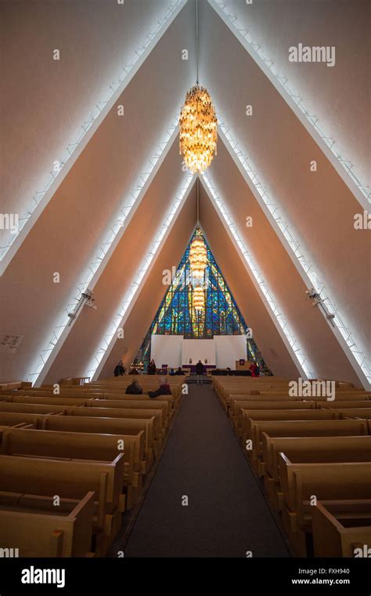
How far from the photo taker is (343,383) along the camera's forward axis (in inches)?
335

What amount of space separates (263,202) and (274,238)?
118 cm

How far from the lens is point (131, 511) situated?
2.86m

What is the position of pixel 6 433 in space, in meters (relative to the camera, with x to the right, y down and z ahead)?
(-1.79, 1.35, 2.85)

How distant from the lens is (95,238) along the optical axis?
8.70m

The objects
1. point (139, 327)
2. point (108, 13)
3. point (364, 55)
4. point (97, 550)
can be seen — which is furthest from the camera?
point (139, 327)

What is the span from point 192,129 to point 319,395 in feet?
21.8

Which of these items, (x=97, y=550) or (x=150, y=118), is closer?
(x=97, y=550)

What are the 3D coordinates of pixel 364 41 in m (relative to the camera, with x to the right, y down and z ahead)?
(2.80, -4.01, 4.46)

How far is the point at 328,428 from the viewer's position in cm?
348

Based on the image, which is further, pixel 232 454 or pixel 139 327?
pixel 139 327

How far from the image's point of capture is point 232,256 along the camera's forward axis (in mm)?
14438

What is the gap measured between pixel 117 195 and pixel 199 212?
9.98 meters

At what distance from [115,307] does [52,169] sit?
21.1 ft

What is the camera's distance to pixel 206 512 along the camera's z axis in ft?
9.29

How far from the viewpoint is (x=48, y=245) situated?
6.60 metres

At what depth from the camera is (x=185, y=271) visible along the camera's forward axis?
2448 centimetres

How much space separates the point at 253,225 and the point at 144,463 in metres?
9.01

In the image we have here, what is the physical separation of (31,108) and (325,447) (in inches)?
266

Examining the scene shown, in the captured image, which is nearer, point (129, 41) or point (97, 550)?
point (97, 550)

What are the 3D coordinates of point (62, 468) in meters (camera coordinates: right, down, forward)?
(-0.89, 1.23, 2.06)

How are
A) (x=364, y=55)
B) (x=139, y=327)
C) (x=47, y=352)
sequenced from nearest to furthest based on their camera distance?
1. (x=364, y=55)
2. (x=47, y=352)
3. (x=139, y=327)

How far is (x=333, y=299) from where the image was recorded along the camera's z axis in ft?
26.0
